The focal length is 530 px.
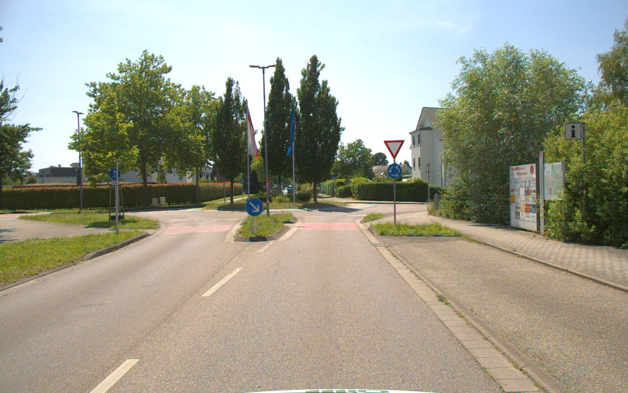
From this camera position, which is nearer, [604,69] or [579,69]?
[579,69]

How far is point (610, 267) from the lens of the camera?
9.42 metres

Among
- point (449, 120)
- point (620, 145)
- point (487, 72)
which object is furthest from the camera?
point (449, 120)

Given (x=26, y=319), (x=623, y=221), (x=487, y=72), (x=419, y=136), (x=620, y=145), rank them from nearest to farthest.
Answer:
(x=26, y=319) < (x=623, y=221) < (x=620, y=145) < (x=487, y=72) < (x=419, y=136)

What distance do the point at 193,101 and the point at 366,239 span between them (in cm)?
4566

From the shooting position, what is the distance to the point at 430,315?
671cm

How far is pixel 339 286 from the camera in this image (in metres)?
8.79

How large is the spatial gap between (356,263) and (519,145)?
11.6 m

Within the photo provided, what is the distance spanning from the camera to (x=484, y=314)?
6661 mm

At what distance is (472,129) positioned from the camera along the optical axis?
2145 centimetres

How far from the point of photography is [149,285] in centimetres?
922

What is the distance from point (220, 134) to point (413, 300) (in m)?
36.9

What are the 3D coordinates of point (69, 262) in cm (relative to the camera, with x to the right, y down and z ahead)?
(-616, 162, 1304)

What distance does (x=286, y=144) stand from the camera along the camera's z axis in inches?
1915

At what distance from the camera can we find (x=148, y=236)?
21.4 meters

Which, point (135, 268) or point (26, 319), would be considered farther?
point (135, 268)

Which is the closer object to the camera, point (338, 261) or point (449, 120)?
point (338, 261)

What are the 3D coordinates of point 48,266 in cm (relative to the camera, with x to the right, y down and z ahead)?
(-614, 158, 1200)

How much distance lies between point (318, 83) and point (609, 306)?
37.4 meters

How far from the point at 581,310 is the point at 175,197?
63355mm

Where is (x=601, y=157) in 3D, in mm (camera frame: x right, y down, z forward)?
(8130, -981, 15188)

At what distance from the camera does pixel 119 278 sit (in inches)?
398

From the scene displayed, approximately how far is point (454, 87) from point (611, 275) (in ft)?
46.2
